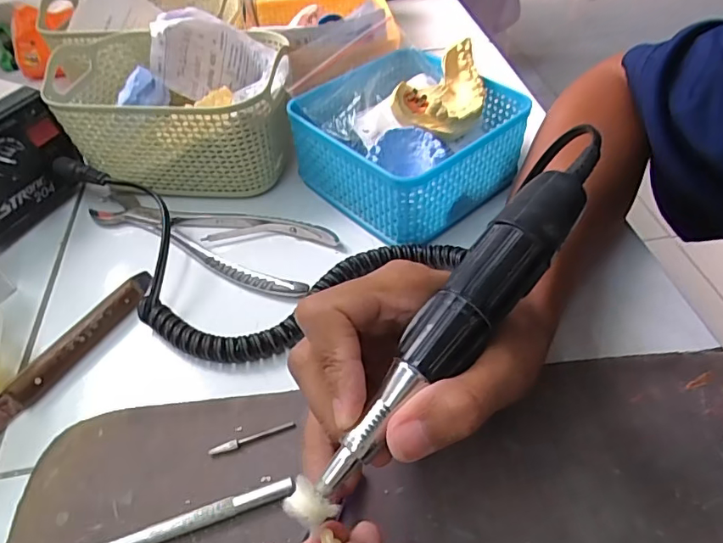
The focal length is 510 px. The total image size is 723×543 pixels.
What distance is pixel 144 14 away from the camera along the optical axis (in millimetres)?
471

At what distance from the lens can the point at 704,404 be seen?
26.3cm

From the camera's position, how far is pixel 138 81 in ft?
1.275

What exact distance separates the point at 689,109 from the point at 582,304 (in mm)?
144

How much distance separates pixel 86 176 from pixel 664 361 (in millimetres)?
396

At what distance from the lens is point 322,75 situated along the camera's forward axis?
37.7cm

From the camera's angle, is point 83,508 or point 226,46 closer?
point 83,508

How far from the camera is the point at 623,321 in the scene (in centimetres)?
30.2

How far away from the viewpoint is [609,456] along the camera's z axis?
24.8cm

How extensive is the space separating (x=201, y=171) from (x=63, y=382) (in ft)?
0.545

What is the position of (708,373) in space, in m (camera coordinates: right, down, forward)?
(0.185, 0.054, 0.272)

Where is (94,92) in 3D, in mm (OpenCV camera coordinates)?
(-214, -144, 411)

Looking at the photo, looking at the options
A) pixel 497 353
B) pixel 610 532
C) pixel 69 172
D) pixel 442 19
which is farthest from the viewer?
pixel 442 19

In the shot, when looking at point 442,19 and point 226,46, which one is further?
point 442,19

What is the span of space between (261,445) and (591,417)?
0.168m

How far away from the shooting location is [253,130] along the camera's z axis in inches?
13.74

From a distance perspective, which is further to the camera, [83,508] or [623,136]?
[623,136]

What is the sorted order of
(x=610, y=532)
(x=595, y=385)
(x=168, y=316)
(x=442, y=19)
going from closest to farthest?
(x=610, y=532), (x=595, y=385), (x=168, y=316), (x=442, y=19)

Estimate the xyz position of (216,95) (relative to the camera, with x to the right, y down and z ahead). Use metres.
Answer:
(-0.108, -0.132, 0.384)

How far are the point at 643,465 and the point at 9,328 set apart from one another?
1.206ft

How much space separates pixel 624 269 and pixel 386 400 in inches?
8.38

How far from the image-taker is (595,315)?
30.4cm

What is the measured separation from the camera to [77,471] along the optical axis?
0.844 ft
